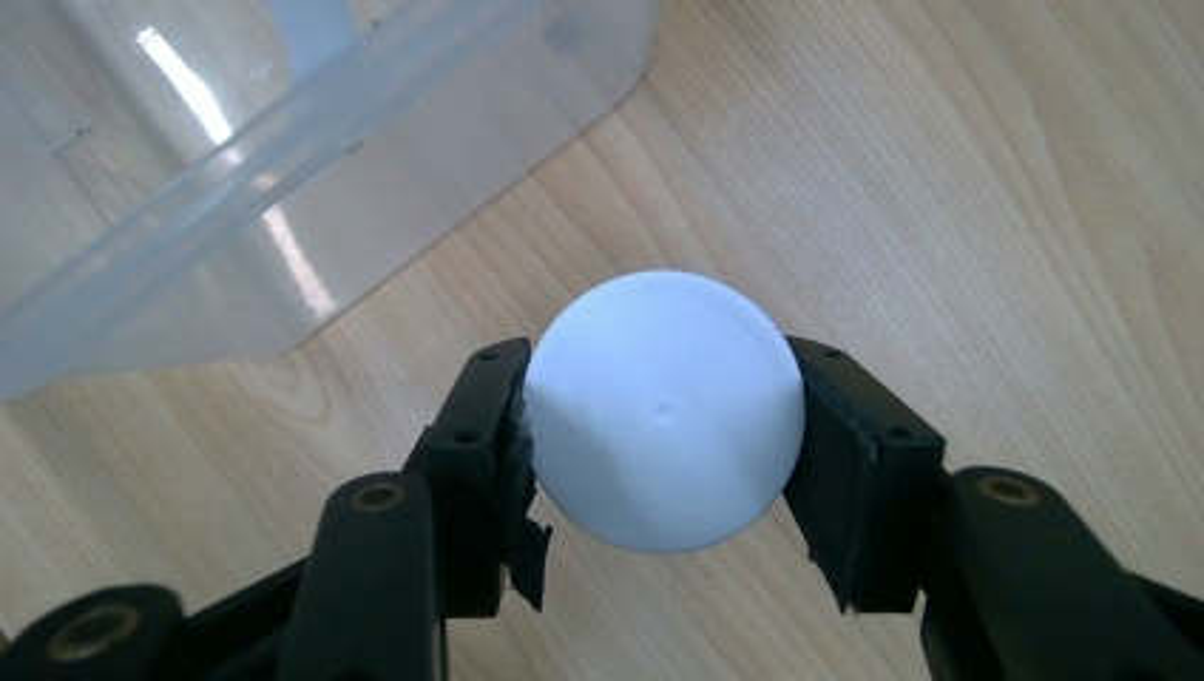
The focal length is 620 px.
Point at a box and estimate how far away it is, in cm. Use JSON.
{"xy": [254, 146], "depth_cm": 8.9}
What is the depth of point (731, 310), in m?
0.09
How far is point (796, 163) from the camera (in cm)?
19.1
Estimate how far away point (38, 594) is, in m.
0.19
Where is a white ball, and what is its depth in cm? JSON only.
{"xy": [665, 412], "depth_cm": 8.5}
